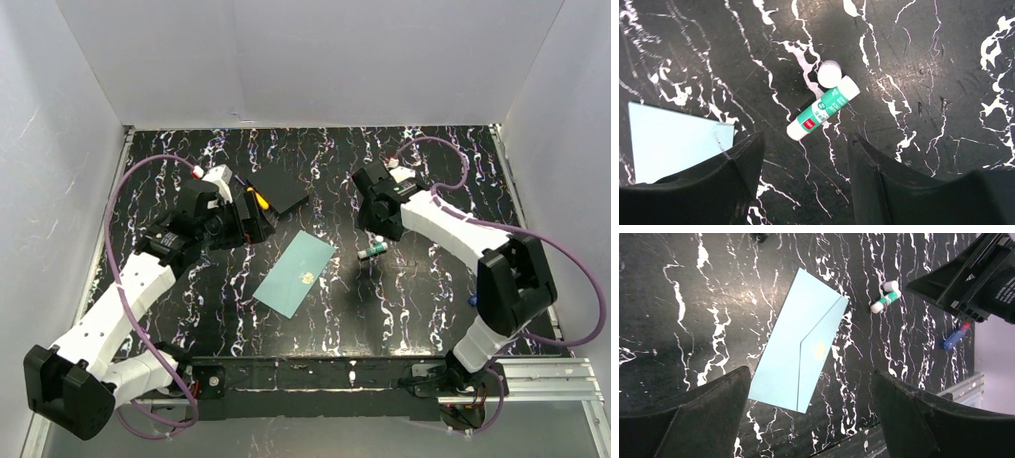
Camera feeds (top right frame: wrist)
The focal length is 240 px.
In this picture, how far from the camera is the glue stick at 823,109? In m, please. about 0.207 m
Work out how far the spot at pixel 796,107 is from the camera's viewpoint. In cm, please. about 22.9 cm
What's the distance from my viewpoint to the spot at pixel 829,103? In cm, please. about 20.5 cm
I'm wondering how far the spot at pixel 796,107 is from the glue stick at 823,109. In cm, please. about 3.3 cm
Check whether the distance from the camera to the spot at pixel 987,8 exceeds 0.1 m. yep
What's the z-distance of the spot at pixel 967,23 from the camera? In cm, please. about 19.2 cm
